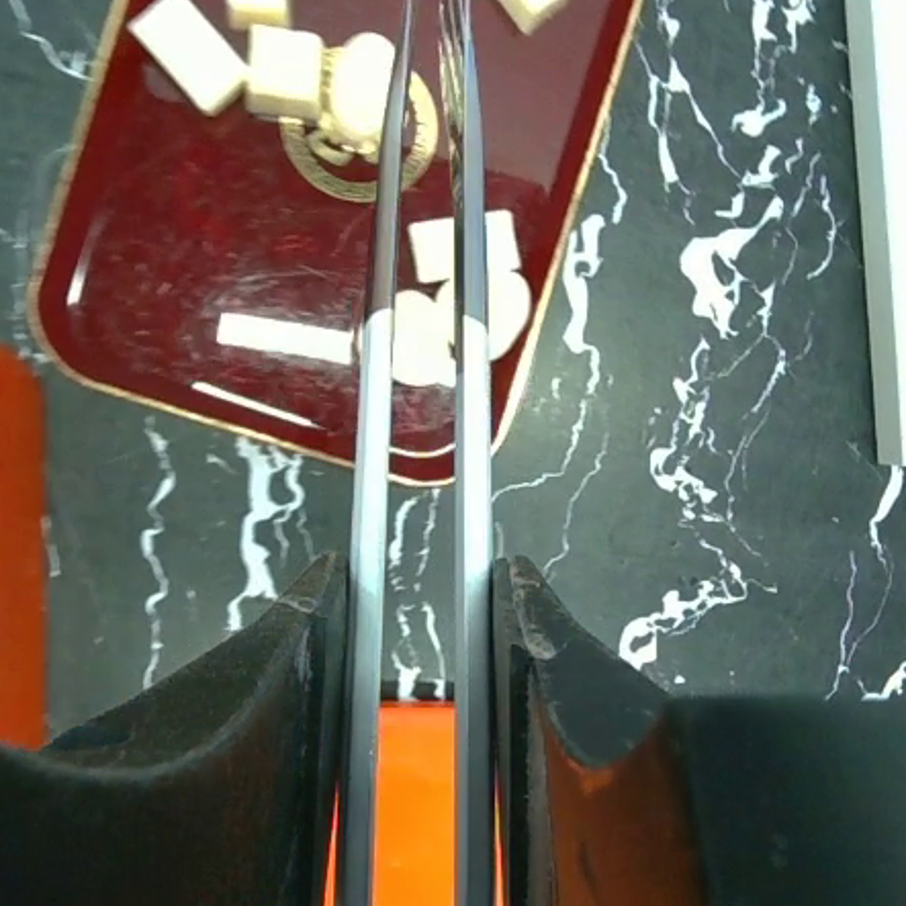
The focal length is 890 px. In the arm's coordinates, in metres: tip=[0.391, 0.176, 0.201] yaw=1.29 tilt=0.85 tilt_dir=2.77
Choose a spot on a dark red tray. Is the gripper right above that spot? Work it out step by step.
Dark red tray: at (197, 232)
Where the gripper would land: (387, 504)
Offset right in the picture ~ -0.068 m
Offset up in the picture ~ 0.098 m
Picture right, in the arm's axes = (cos(yaw), sin(yaw)) = (cos(1.29), sin(1.29)) = (0.277, 0.961)
Picture up, in the arm's axes = (-sin(yaw), cos(yaw)) = (-0.961, 0.277)
Move = offset right * picture right + offset up * picture up = -0.068 * (0.277, 0.961) + 0.098 * (-0.961, 0.277) = (-0.113, -0.038) m
Goal = tip + move = (0.391, 0.176) + (-0.113, -0.038) = (0.278, 0.138) m
Distance to move = sqrt((-0.113)**2 + (-0.038)**2) = 0.119 m
Lined up (within 0.02 m)? 0.119 >= 0.02, so no
